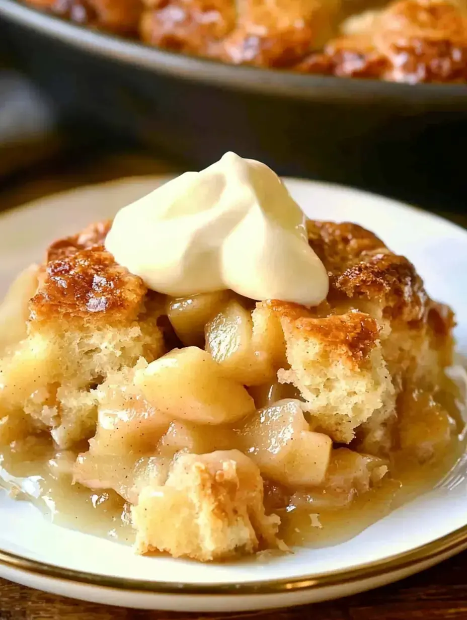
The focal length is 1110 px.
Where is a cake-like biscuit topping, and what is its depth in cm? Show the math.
Position in the image: (86, 282)
Endpoints: (42, 273), (144, 293)
Size in the image = sqrt((144 - 42)^2 + (293 - 273)^2) = 104 px
Real size ≈ 2.7 cm
Depth = focal length * real size / size in the image = 1110 * 2.7 / 104 = 28.8 cm
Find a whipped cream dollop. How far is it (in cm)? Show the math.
Position in the image: (221, 236)
Endpoints: (112, 223), (315, 254)
Size in the image = sqrt((315 - 112)^2 + (254 - 223)^2) = 205 px
Real size ≈ 5.2 cm
Depth = focal length * real size / size in the image = 1110 * 5.2 / 205 = 28.2 cm
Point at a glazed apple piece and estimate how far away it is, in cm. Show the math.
Position in the image: (192, 389)
Endpoints: (137, 371), (253, 408)
Size in the image = sqrt((253 - 137)^2 + (408 - 371)^2) = 122 px
Real size ≈ 3.0 cm
Depth = focal length * real size / size in the image = 1110 * 3.0 / 122 = 27.3 cm
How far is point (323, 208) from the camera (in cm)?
38.0
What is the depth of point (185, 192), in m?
0.289
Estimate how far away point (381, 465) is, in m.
0.279
